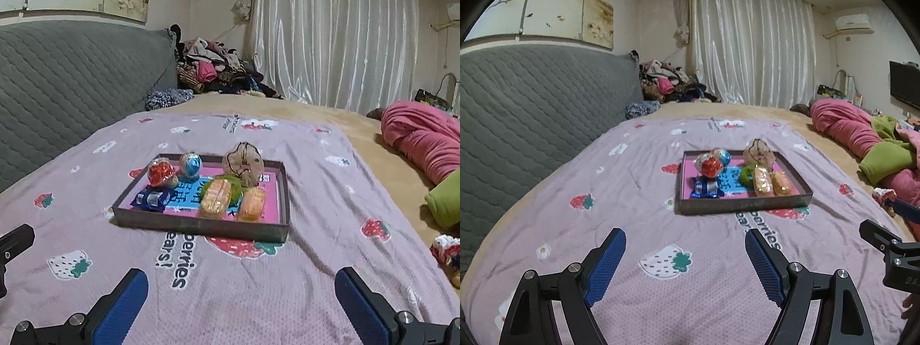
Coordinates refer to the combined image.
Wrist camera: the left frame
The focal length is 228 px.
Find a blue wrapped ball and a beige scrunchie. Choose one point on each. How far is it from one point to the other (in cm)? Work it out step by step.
Blue wrapped ball: at (189, 163), depth ≈ 46.4 cm
Beige scrunchie: at (242, 161), depth ≈ 47.7 cm
Offset across the image ≈ 11.2 cm
Depth offset = 47.7 − 46.4 = 1.3 cm
Distance = √(offset across the image² + depth offset²) = √(11.2² + 1.3²) = 11.3 cm
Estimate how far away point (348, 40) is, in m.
1.951
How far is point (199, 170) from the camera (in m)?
0.468
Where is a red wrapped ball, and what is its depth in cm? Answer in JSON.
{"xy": [160, 172], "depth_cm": 39.1}
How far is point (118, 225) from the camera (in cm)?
35.8
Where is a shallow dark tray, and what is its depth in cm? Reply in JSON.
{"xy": [199, 228], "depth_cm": 35.2}
